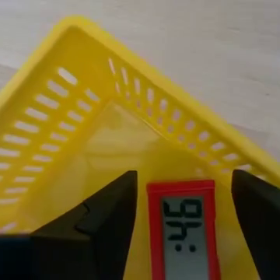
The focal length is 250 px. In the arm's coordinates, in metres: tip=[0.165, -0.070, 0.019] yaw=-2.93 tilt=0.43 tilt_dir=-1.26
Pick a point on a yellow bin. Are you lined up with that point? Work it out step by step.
Yellow bin: at (32, 148)
Going straight down, the gripper lands at: (185, 176)
Error right in the image ≈ -0.076 m
Error up in the image ≈ 0.015 m
Image right, in the arm's axes = (cos(yaw), sin(yaw)) = (cos(-2.93), sin(-2.93)) = (-0.978, -0.210)
Image up, in the arm's axes = (-sin(yaw), cos(yaw)) = (0.210, -0.978)
Move = error right × image right + error up × image up = -0.076 × (-0.978, -0.210) + 0.015 × (0.210, -0.978) = (0.077, 0.001) m
New position = tip + move = (0.165, -0.070) + (0.077, 0.001) = (0.242, -0.069) m
Distance to move = √(0.077² + 0.001²) = 0.077 m
Lined up (within 0.02 m)? 0.077 ≥ 0.02, so no
